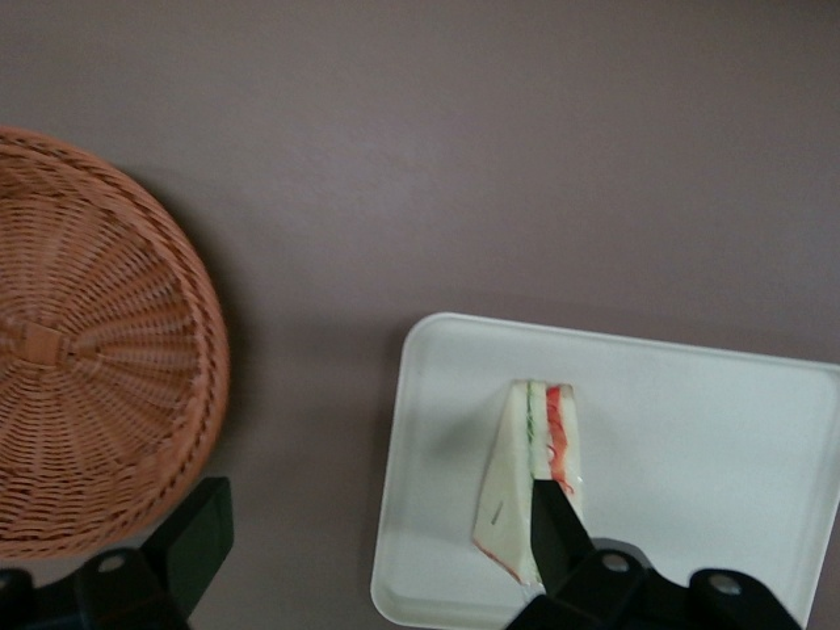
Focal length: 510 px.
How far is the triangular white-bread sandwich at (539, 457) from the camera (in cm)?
37.5
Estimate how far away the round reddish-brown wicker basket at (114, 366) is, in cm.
34.7
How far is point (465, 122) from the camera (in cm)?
37.8
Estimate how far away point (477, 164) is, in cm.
38.3
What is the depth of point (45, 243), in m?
0.36
